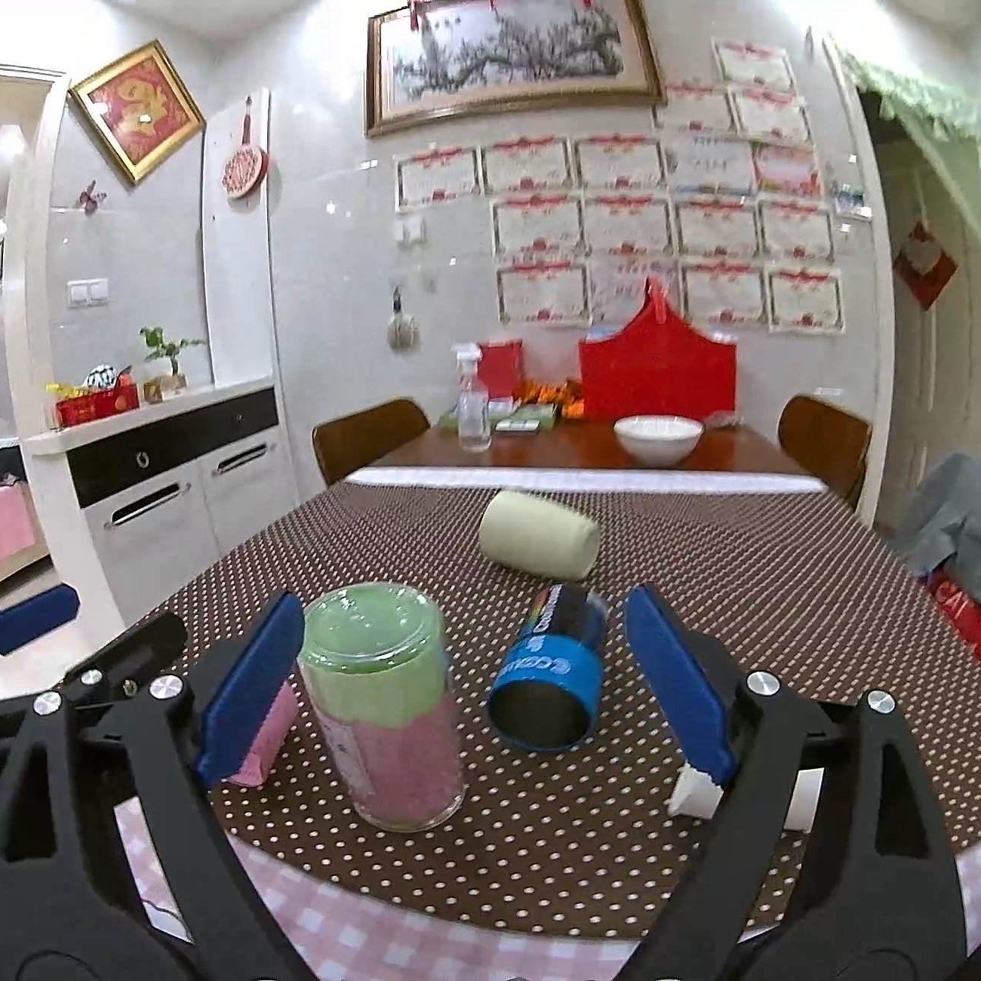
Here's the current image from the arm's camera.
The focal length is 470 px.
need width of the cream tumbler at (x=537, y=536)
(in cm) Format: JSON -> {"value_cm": 7.6}
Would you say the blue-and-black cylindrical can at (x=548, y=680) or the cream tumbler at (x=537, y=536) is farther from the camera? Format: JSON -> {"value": "cream tumbler"}
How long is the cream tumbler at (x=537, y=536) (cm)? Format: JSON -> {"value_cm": 12.1}
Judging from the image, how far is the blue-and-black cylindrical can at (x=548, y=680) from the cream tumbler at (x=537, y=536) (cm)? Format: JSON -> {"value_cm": 20.9}
